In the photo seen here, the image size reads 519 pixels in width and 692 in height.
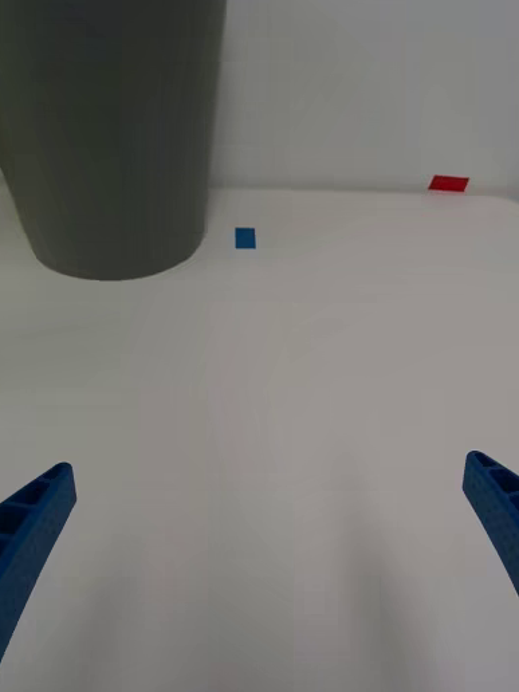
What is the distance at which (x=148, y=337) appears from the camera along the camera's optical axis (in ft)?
1.283

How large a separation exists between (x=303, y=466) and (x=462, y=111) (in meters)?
0.437

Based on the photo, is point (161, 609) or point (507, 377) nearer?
point (161, 609)

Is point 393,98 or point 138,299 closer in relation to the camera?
point 138,299

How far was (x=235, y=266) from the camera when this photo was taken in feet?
1.526

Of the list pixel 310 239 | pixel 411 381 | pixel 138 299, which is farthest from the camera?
pixel 310 239

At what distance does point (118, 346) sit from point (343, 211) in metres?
0.297

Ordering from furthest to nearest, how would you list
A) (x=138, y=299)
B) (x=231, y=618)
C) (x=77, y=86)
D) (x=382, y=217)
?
(x=382, y=217), (x=138, y=299), (x=77, y=86), (x=231, y=618)

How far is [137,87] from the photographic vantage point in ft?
1.090

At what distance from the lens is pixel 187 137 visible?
0.385m

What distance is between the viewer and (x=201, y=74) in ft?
1.188

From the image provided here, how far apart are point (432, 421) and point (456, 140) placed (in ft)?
1.210

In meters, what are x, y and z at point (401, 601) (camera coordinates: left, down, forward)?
(-0.070, 0.126, 0.263)

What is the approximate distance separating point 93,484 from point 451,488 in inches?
8.13

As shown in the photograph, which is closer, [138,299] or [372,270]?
[138,299]

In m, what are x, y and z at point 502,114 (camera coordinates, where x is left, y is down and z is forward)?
(-0.263, -0.251, 0.549)

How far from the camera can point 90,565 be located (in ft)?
0.874

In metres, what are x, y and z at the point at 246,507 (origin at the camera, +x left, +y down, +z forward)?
(0.007, 0.089, 0.295)

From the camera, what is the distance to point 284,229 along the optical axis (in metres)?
0.519

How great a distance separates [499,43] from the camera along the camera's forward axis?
49.7 centimetres

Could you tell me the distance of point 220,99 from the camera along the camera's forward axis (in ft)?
1.694

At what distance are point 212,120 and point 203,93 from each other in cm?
3.9

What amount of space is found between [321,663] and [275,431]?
0.131m
